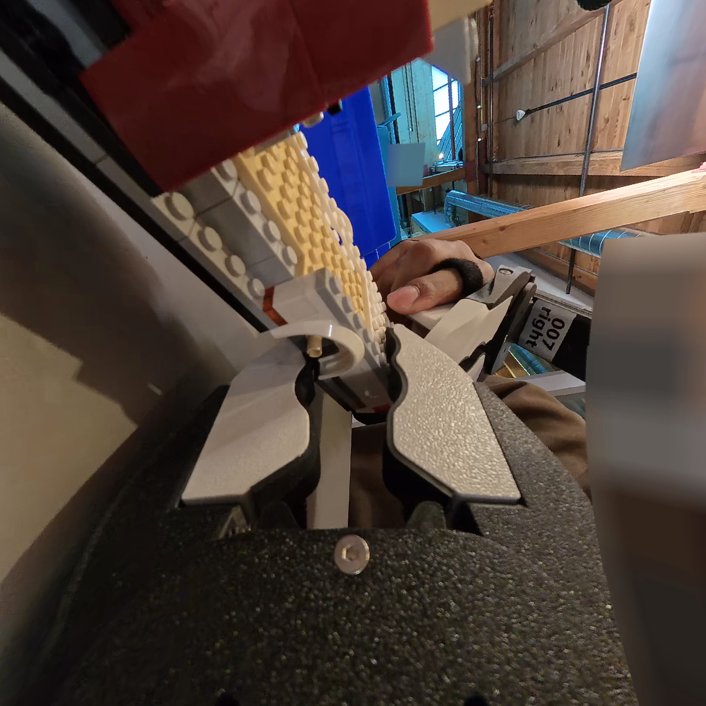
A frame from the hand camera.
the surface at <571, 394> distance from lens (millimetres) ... 2071
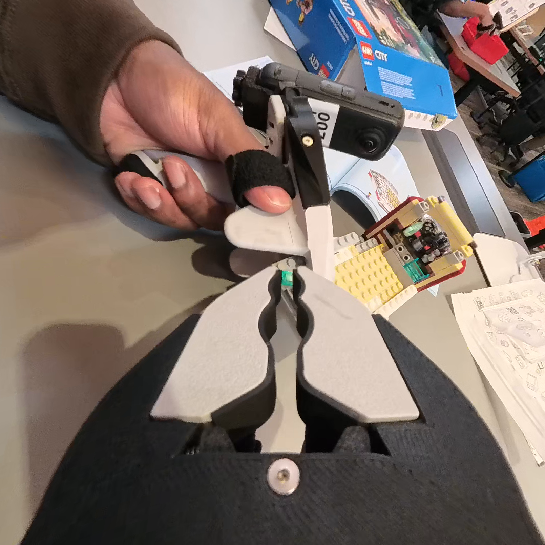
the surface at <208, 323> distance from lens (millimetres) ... 93
